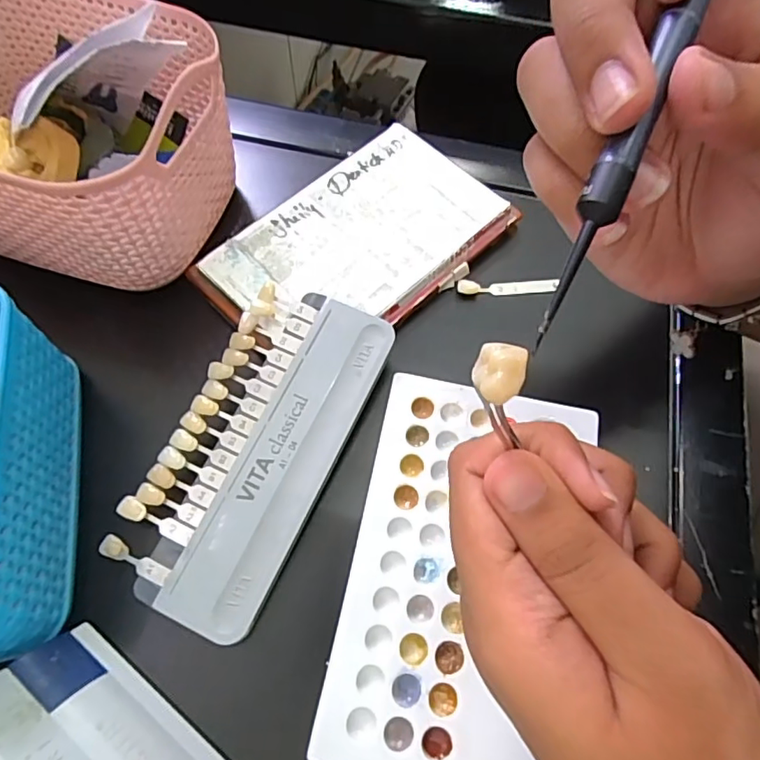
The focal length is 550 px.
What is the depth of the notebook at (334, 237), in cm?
28.5
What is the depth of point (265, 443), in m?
0.226
